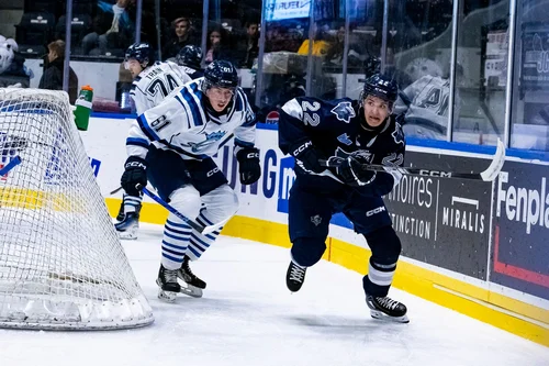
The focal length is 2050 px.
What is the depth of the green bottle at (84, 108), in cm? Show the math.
Endpoints: (87, 85), (79, 130)
Actual size ≈ 22.3 cm
Size in pixels = sqrt((87 - 79)^2 + (130 - 85)^2) = 46 px
Depth = focal length * actual size / size in pixels = 2050 * 22.3 / 46 = 993.8 cm
